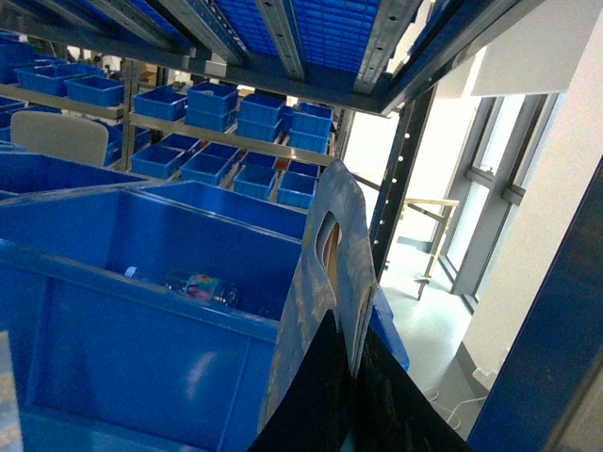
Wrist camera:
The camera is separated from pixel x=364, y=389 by 7.2 cm.
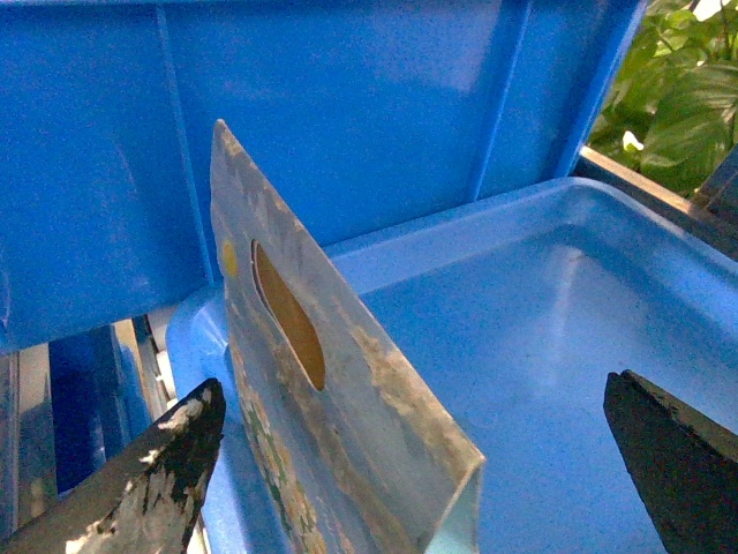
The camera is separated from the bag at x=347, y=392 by 8.9 cm.
